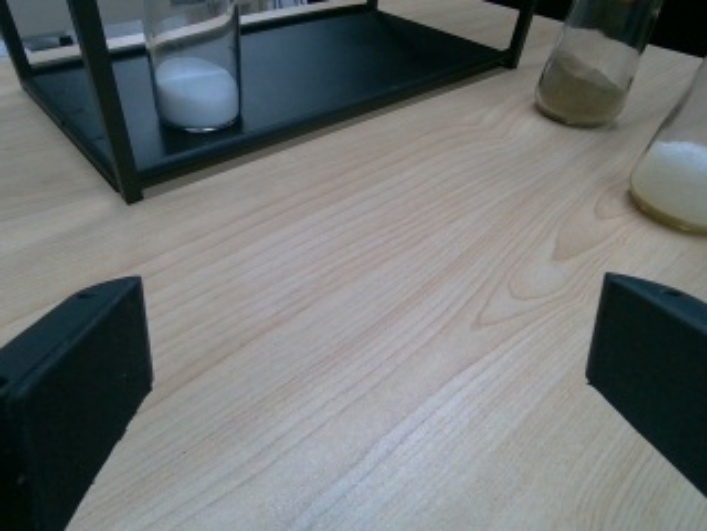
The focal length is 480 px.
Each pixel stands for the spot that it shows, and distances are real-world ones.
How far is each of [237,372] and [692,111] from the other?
10.63 inches

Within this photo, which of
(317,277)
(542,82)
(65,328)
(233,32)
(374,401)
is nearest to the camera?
(65,328)

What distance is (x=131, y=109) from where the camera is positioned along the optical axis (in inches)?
12.61

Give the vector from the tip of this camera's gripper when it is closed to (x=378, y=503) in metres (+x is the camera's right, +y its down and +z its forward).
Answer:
(0.007, 0.070, 0.042)

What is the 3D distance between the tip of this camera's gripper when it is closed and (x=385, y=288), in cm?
11.8

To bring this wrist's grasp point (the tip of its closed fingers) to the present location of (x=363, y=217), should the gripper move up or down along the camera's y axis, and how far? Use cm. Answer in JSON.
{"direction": "up", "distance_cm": 3.4}

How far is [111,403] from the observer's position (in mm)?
77

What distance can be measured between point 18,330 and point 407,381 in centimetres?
16.2

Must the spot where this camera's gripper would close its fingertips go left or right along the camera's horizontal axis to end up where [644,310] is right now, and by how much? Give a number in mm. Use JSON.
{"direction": "right", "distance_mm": 49}

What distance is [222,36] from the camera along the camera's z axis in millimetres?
277

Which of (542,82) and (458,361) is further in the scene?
(542,82)

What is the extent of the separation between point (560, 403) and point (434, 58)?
34.5cm

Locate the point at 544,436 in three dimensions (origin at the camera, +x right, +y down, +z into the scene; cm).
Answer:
(7.0, 6.3, 18.2)

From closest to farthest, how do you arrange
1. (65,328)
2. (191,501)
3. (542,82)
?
1. (65,328)
2. (191,501)
3. (542,82)

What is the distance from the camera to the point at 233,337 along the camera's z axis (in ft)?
0.654

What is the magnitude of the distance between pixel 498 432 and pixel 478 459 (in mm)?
14

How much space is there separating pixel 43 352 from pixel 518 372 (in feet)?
0.591

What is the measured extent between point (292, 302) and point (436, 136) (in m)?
0.194

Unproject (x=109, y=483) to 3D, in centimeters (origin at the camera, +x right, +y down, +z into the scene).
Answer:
(-8.0, 7.1, 15.0)

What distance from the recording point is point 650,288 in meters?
0.088

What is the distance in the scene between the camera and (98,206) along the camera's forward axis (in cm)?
25.5

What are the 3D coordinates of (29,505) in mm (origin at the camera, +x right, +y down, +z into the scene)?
(-41, 30, 57)

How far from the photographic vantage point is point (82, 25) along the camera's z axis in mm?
192

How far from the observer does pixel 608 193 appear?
315mm

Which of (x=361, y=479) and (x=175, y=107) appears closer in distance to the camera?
(x=361, y=479)

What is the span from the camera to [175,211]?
25.8 centimetres

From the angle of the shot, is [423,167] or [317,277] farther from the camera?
[423,167]
